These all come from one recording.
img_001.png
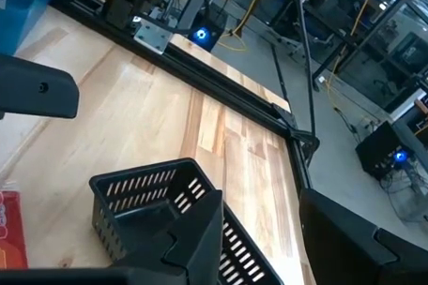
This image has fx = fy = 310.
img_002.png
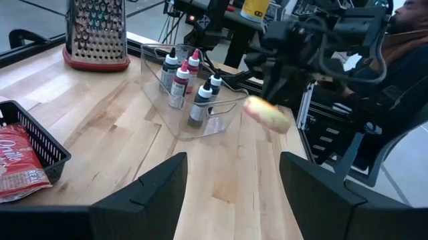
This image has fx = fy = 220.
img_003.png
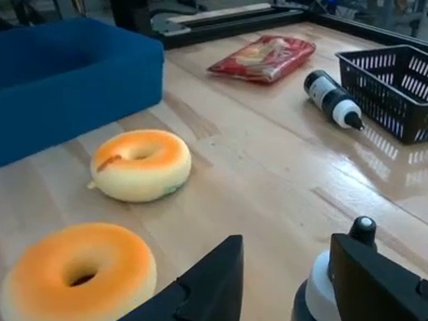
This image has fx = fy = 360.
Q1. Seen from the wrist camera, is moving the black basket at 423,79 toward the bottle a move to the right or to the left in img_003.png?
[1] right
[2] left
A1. 2

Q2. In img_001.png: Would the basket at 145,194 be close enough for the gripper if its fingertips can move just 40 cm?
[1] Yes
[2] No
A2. 1

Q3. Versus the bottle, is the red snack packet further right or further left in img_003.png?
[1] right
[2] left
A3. 2

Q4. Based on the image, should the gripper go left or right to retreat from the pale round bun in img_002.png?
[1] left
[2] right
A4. 1

